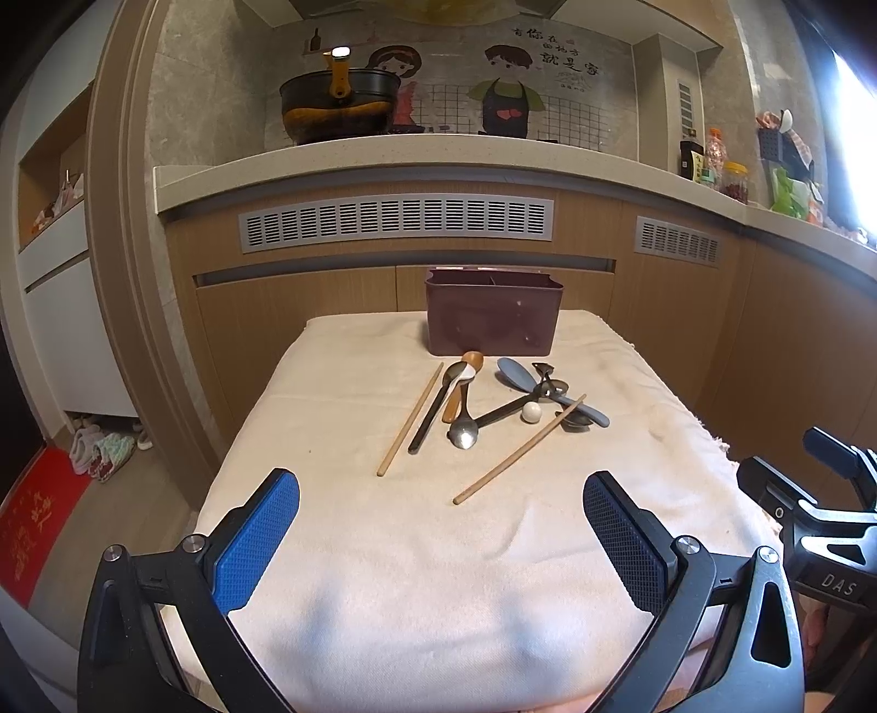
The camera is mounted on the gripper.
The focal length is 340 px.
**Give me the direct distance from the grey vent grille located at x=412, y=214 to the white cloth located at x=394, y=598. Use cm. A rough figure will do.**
Just about 56 centimeters.

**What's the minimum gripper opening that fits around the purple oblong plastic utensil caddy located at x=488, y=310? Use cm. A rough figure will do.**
About 18 centimeters across.

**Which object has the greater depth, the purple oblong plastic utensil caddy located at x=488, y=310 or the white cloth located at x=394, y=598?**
The purple oblong plastic utensil caddy is further.

